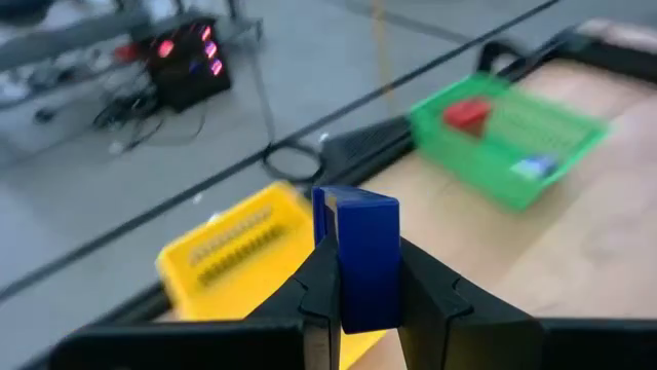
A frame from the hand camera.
[request] Check whether the distance from the camera to the blue block at (360, 256) exceeds 0.05 m. (yes/no)
[reply] yes
[request] Distance between the blue block at (360, 256) and the spot at pixel (543, 14) please
Reply in plain English.
[reply] A straight line from the blue block at (360, 256) to the spot at pixel (543, 14) would be 3.416 m long.
[request] Work out how far the spot at pixel (519, 226) is from the spot at pixel (612, 64). Reply in plain English.
[reply] The real-world distance between the spot at pixel (519, 226) and the spot at pixel (612, 64) is approximately 0.345 m.
